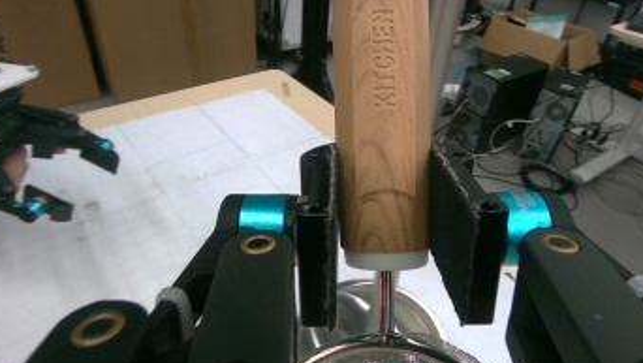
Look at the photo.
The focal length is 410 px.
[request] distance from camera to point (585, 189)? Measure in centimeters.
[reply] Its depth is about 158.4 cm.
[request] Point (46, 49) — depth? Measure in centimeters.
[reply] It's about 168.7 cm away.
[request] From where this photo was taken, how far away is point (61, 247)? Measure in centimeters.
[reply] It's roughly 46.0 cm from the lens.
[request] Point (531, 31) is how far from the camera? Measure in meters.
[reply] Maybe 2.287 m.
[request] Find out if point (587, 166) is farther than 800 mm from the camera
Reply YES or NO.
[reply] YES
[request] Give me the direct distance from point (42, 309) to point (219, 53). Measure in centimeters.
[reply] My estimate is 182.3 cm.
